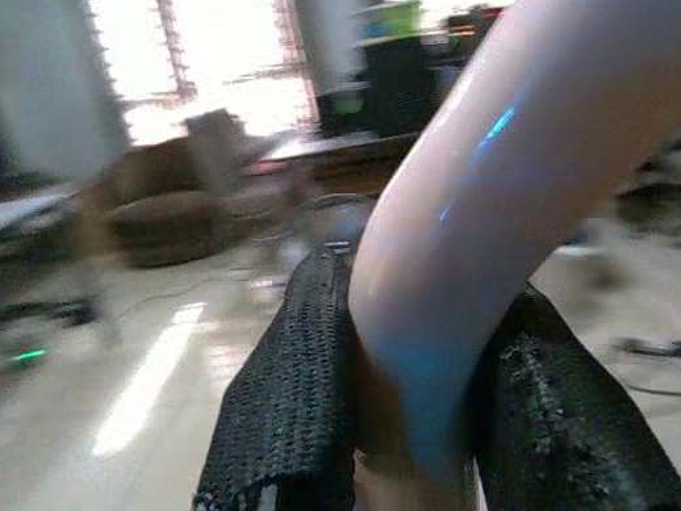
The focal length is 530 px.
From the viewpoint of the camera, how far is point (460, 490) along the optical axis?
0.083 metres

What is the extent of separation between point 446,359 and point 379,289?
0.012 metres

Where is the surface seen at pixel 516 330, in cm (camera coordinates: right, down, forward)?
(2.3, 1.0, 7.0)

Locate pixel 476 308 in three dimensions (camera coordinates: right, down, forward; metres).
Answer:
(0.017, 0.007, 0.066)

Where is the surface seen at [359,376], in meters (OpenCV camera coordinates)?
(0.003, 0.017, 0.074)

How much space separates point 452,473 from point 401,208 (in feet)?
0.135

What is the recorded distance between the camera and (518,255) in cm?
6.4

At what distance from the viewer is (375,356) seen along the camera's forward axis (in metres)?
0.072

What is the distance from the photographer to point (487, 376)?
7.0cm

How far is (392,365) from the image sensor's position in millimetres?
71

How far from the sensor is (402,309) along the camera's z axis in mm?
68

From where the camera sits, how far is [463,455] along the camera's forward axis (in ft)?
0.259

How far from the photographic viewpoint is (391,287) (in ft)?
0.224

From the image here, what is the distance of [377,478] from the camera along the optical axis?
3.22 inches
